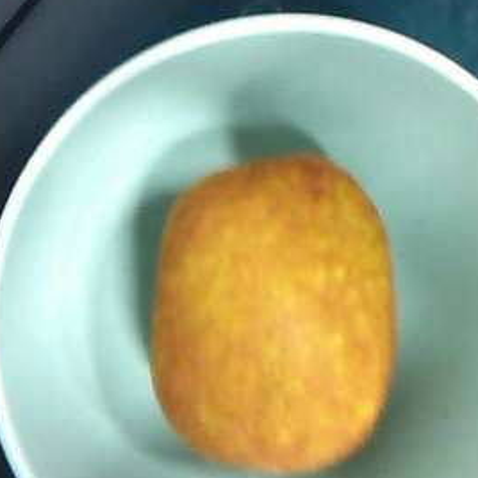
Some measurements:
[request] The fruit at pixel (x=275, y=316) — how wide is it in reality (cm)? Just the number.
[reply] 5.5
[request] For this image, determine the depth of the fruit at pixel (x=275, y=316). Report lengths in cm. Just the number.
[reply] 17.1
